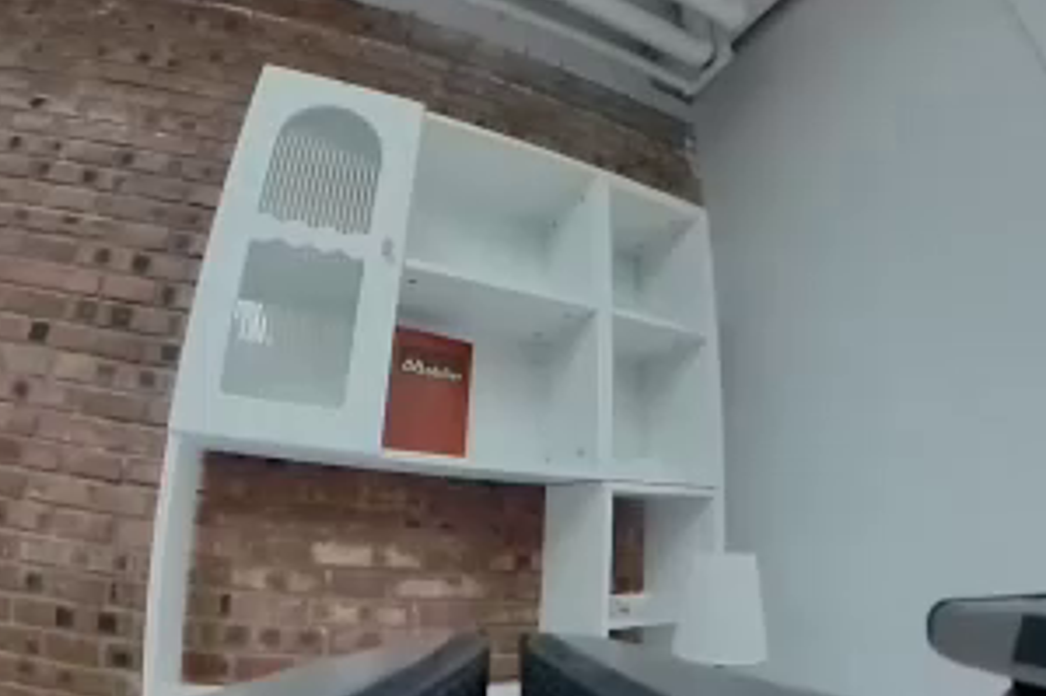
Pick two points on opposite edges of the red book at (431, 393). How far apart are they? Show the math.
Real size ≈ 23.5 cm
Edges: (423, 453), (439, 335)
Size in pixels = √((439 − 423)² + (453 − 335)²) = 119 px
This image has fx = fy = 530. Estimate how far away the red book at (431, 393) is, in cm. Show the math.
Distance from the camera = focal length × real size ÷ size in pixels = 530 × 23.5 ÷ 119 = 104.7 cm
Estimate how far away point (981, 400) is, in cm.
84.5
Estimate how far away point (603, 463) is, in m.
0.937
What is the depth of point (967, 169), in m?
0.907
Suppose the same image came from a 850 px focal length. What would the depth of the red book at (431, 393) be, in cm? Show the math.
Distance from the camera = focal length × real size ÷ size in pixels = 850 × 23.5 ÷ 119 = 167.9 cm
